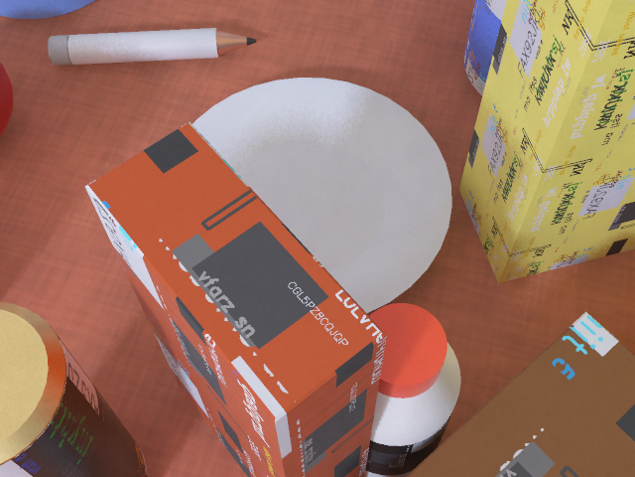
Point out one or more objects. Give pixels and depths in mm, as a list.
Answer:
- box [243,312]: 210 mm

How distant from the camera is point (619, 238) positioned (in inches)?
15.40

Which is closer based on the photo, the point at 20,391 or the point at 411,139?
the point at 20,391

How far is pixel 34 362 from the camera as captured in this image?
0.790 feet

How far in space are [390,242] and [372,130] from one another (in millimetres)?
67

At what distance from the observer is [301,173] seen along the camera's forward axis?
1.407 feet

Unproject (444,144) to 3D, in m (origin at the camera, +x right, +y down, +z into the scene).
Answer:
(0.069, -0.051, 0.442)

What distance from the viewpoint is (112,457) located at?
29.7 centimetres

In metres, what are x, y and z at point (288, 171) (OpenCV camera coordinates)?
(-0.015, -0.035, 0.430)

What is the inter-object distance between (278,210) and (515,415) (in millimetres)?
173

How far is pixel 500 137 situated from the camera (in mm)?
352

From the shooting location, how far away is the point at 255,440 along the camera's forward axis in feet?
0.827

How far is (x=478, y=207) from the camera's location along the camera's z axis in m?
0.402

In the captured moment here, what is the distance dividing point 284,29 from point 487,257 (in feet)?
0.609

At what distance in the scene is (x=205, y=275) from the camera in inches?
8.49

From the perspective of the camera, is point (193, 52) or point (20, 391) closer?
point (20, 391)

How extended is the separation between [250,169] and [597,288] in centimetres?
18.4

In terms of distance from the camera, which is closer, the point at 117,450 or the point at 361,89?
the point at 117,450
